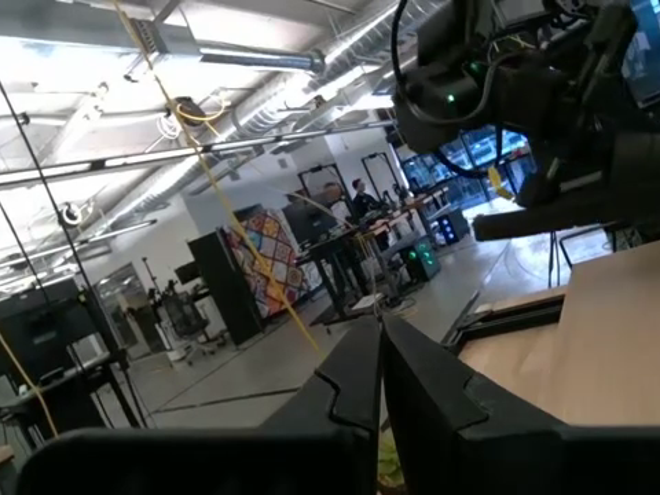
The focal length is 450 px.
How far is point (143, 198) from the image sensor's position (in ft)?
16.002

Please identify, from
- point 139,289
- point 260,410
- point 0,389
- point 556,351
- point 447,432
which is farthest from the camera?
point 139,289

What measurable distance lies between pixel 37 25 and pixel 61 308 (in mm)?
1539

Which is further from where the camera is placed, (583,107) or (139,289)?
(139,289)

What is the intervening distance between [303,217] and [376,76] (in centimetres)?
199.7

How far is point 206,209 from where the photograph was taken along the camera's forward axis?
201.94 inches

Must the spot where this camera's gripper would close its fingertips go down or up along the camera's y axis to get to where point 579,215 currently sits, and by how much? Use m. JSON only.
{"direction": "up", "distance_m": 0.049}

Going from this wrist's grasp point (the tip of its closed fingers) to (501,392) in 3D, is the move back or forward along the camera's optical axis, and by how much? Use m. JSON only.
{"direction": "back", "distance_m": 0.043}

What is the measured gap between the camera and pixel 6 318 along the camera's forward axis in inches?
87.34

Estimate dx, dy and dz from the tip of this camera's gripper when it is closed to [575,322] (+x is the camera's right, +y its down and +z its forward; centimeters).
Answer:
(19.2, 4.2, 25.4)

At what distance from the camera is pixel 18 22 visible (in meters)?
2.352

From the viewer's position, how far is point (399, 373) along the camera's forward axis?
8.3 centimetres

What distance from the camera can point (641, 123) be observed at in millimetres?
366

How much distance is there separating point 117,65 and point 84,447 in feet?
12.097

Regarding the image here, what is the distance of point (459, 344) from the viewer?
0.798 metres

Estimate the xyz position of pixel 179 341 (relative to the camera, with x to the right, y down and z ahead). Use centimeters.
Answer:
(-169.3, 106.0, 500.3)

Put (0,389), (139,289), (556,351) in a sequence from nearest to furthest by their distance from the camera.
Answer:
1. (556,351)
2. (0,389)
3. (139,289)

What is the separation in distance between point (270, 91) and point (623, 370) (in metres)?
4.831

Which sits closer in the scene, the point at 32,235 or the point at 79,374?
the point at 79,374

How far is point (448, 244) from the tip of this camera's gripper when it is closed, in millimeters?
5293

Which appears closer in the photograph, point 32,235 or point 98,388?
point 98,388

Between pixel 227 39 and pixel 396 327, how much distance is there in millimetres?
4258

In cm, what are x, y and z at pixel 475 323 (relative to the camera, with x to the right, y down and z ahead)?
(27.3, 14.4, 83.4)

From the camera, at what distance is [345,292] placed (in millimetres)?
4664

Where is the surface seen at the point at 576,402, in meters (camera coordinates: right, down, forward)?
(0.149, 0.094, 0.265)

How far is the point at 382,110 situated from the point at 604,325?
5424 millimetres

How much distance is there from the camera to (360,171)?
5.269 metres
